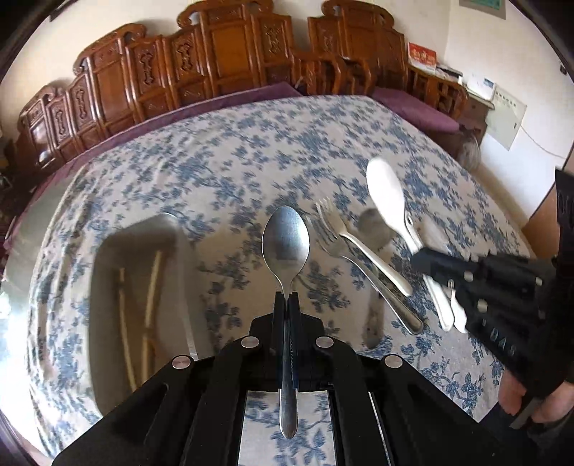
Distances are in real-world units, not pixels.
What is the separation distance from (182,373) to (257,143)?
0.41 m

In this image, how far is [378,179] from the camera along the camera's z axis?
15.9 cm

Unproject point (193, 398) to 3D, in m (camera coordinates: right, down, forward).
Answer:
(-0.031, 0.052, 0.056)

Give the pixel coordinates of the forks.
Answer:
(336, 247)

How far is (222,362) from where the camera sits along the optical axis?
6.6cm

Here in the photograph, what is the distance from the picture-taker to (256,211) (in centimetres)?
28.3

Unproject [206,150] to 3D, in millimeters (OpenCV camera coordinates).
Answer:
(-159, -184, 386)

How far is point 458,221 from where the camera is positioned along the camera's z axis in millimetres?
268

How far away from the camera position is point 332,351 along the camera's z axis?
0.07 m

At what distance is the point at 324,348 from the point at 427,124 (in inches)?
42.87

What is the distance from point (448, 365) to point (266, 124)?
53.1cm

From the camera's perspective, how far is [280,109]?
49.8 centimetres

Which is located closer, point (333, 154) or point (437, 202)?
point (437, 202)

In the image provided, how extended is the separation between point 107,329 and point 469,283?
0.32m

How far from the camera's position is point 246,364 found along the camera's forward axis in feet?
0.23

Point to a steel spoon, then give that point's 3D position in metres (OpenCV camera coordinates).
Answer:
(286, 240), at (0.000, -0.002, 0.135)

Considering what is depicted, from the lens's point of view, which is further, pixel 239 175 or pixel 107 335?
pixel 239 175

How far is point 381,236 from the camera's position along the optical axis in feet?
0.81

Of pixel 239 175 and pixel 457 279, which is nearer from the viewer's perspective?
pixel 457 279
